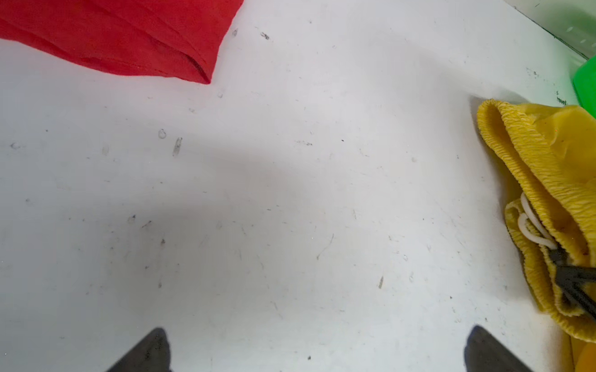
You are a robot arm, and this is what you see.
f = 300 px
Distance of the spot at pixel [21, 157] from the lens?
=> 15.4 cm
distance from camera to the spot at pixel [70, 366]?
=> 14.3 cm
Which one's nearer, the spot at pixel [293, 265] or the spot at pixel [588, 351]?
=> the spot at pixel [293, 265]
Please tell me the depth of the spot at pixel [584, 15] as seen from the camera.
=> 49.6 cm
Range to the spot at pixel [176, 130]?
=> 18.7 cm
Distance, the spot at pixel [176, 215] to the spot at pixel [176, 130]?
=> 4.9 cm
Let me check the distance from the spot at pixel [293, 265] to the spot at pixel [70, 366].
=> 11.1 cm
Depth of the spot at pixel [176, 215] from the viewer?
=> 17.5 cm
